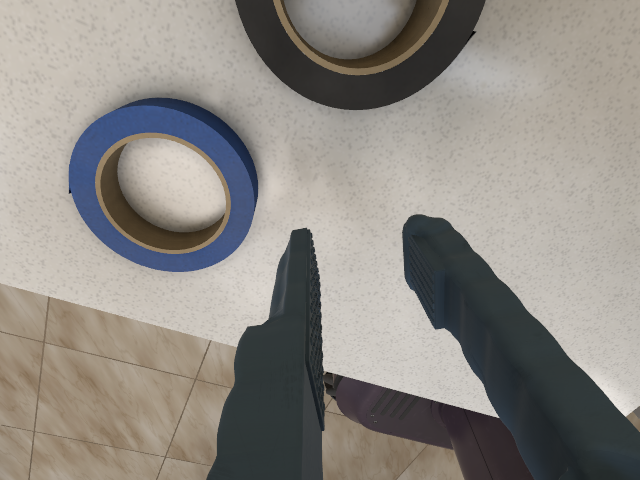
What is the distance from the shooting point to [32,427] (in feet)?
3.575

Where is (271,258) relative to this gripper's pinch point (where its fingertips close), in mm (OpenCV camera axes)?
(-35, 6, 93)

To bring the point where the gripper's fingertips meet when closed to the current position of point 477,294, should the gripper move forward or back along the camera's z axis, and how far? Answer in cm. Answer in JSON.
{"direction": "back", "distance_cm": 7.1}

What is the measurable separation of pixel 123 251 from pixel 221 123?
0.109 meters

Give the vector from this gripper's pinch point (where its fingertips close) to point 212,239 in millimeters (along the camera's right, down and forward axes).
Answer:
(-70, -9, 54)

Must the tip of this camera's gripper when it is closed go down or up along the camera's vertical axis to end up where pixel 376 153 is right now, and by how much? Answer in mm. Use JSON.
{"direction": "up", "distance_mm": 67}

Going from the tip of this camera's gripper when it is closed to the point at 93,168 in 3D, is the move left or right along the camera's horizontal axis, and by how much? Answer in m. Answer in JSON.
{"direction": "left", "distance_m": 0.134}

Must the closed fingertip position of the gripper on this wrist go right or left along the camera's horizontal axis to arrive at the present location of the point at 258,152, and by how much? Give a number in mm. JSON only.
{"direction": "left", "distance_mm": 39}

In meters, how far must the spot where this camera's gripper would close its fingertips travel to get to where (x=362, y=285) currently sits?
0.119

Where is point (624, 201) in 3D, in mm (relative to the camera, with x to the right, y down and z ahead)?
(224, -28, 284)

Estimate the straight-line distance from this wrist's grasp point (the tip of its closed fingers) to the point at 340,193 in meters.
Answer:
0.082

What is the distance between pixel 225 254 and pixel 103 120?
10.7cm

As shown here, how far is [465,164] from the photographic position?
26.5 centimetres

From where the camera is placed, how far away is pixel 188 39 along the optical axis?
221mm

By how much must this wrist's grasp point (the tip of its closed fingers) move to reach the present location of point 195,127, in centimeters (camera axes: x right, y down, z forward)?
(-7.0, -7.3, 1.8)

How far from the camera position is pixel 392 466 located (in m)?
1.255

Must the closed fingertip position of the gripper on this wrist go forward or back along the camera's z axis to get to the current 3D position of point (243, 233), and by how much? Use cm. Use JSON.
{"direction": "forward", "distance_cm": 5.3}

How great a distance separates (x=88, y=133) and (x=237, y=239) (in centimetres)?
10.5

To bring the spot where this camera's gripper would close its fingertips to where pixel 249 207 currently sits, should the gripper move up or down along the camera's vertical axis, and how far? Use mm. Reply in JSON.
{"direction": "up", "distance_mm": 30}

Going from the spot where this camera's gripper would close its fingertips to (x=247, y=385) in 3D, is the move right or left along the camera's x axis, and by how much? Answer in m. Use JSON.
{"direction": "left", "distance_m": 0.019}
